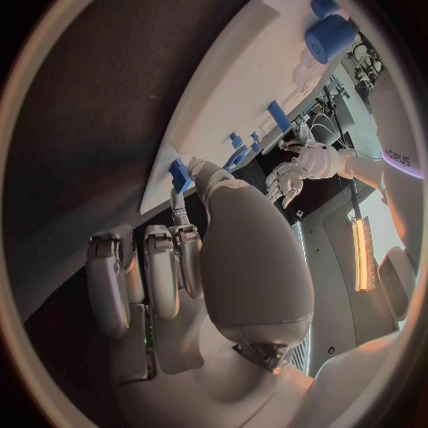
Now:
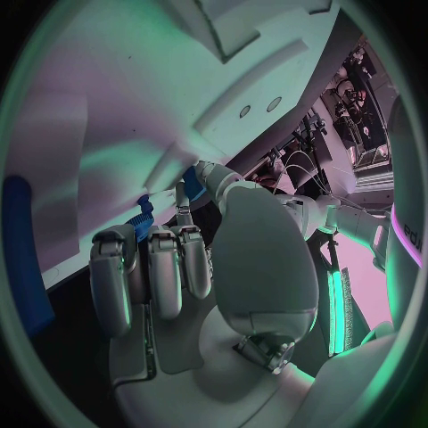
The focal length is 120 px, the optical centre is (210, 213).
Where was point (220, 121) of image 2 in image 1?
[288, 103]
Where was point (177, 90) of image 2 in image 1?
[283, 95]
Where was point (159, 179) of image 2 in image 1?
[264, 125]
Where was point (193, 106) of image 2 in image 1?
[283, 99]
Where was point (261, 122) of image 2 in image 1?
[298, 100]
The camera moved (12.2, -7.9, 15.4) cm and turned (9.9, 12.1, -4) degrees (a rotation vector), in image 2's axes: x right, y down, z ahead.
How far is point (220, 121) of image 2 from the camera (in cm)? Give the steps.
Match in image 1: (288, 103)
Lens distortion: too large to triangulate
Depth by eye ~ 8.7 cm
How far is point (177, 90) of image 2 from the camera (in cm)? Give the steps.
Match in image 1: (283, 95)
Lens distortion: too large to triangulate
Depth by eye ~ 5.0 cm
